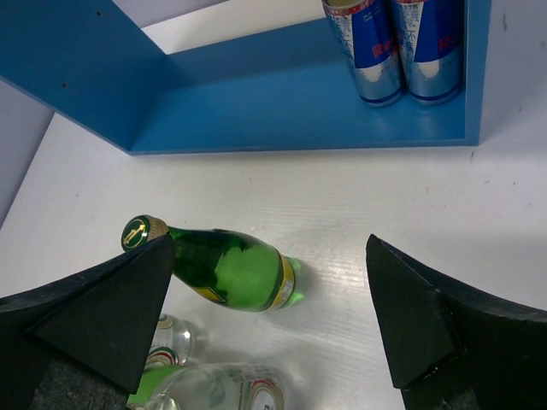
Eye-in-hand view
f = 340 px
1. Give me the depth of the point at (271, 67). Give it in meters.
About 0.472 meters
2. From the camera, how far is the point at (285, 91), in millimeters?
About 441 millimeters
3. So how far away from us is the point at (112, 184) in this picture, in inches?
About 22.0 inches
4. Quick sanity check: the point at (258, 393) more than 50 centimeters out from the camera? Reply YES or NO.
NO
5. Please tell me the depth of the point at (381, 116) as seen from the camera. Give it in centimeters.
About 36.1 centimeters
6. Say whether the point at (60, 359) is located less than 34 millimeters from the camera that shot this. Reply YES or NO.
NO
